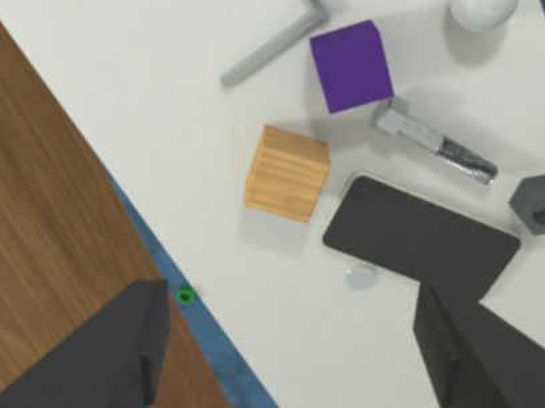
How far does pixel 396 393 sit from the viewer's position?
0.544 metres

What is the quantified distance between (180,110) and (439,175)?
0.197 m

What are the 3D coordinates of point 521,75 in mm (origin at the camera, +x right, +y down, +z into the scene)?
(171, -88, 400)

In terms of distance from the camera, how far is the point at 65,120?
1058mm

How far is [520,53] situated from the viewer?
0.392 meters

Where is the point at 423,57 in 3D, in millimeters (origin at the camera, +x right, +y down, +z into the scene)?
(103, -100, 395)

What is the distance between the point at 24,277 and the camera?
817 mm

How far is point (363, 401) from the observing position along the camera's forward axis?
1.802 ft

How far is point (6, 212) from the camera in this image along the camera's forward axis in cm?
81.5

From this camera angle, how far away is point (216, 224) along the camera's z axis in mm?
461

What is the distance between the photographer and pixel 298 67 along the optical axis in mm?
399

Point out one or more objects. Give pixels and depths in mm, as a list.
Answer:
- hex key [287, 34]: 380 mm
- coin [360, 277]: 480 mm
- block [352, 66]: 356 mm
- phone [418, 235]: 453 mm
- bolt [430, 138]: 402 mm
